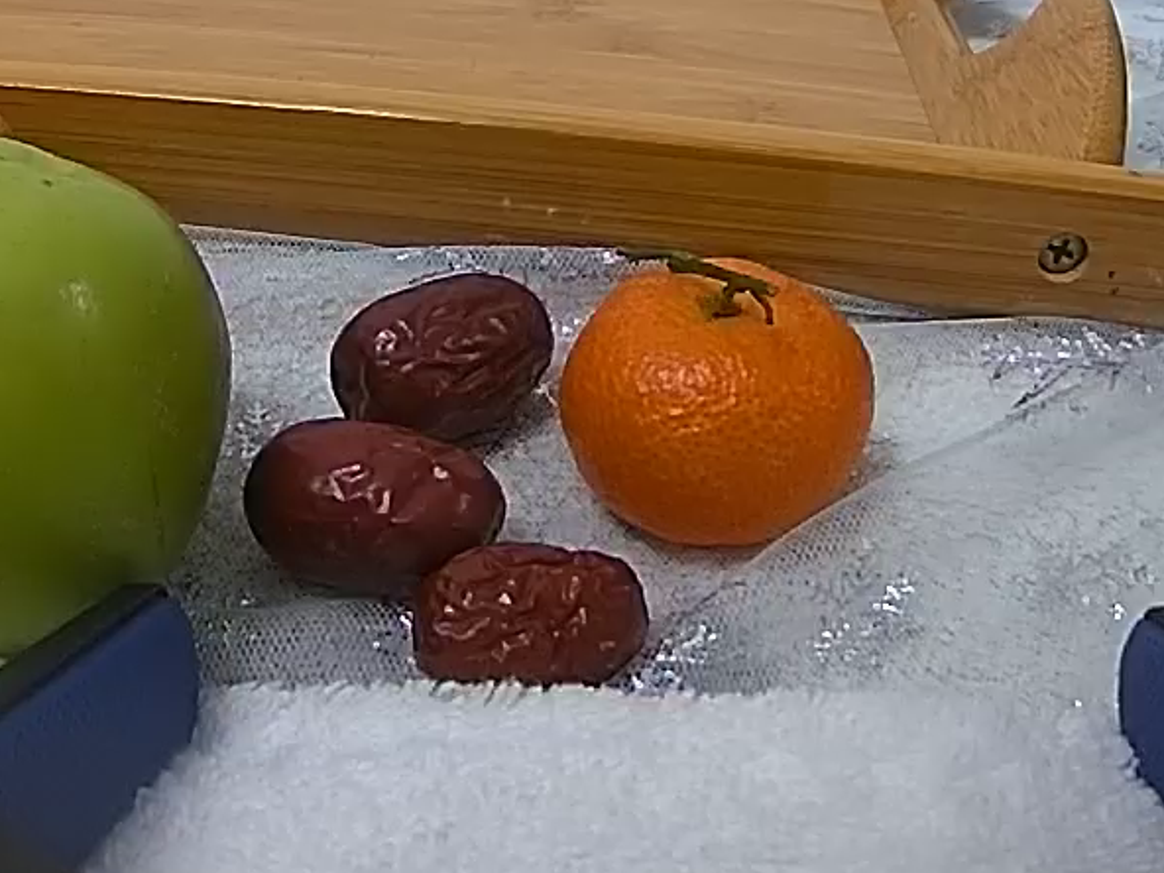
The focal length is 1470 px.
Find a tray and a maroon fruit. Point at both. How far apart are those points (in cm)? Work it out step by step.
Tray: pixel (305, 38), depth ~ 31.2 cm
Maroon fruit: pixel (502, 614), depth ~ 15.5 cm
Difference across the image ~ 10.7 cm
Depth difference = 31.2 - 15.5 = 15.7 cm
Straight-line distance = sqrt(difference across the image**2 + depth difference**2) = sqrt(10.7**2 + 15.7**2) = 19.0 cm
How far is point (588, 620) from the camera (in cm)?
15.6
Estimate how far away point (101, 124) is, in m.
0.226
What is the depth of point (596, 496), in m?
0.192
